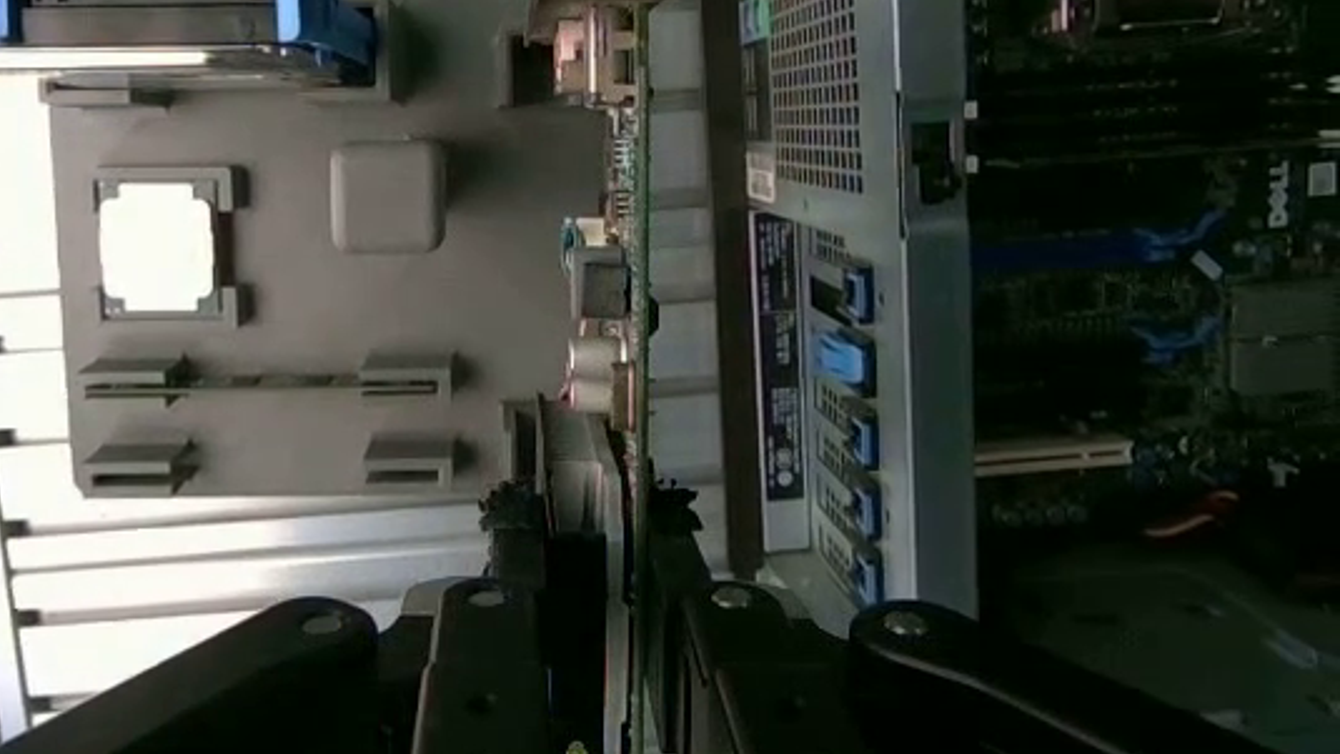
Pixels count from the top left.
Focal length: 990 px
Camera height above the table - 40.0 cm
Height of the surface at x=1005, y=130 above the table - 1.8 cm
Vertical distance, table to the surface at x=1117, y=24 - 1.5 cm
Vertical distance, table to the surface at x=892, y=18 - 16.3 cm
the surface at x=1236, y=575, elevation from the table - 5.9 cm
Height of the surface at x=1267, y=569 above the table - 7.1 cm
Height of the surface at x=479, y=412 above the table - 0.0 cm
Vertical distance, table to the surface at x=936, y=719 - 31.3 cm
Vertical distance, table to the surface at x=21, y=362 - 0.0 cm
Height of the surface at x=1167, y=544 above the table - 3.7 cm
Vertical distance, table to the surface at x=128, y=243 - 2.3 cm
